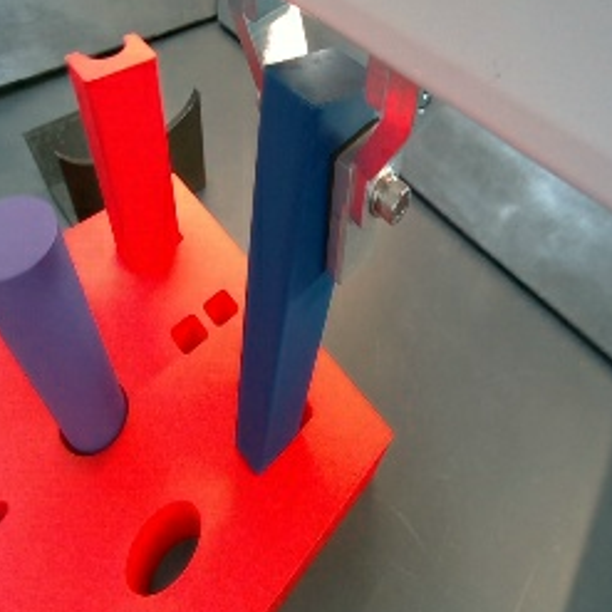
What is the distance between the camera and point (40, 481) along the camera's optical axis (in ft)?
0.625

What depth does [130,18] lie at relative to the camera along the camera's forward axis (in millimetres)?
486

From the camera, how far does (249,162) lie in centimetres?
41.3

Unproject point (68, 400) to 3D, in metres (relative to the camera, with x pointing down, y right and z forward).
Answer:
(0.032, -0.107, 0.169)

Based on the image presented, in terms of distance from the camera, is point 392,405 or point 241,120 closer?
point 392,405

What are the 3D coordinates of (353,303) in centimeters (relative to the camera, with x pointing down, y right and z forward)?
(-0.2, 4.1, 33.8)

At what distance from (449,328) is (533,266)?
0.100m

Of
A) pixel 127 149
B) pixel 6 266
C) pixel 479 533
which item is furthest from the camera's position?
pixel 479 533

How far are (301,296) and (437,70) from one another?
0.280 ft

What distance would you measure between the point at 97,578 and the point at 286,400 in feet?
0.350

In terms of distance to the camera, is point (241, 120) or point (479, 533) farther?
point (241, 120)

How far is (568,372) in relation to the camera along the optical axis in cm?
33.0

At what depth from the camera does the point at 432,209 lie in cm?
41.1

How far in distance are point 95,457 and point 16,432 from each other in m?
0.045

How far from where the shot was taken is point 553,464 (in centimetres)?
28.7

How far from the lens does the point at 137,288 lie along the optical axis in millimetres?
255

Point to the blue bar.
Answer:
(293, 263)

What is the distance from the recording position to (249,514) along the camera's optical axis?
197 millimetres
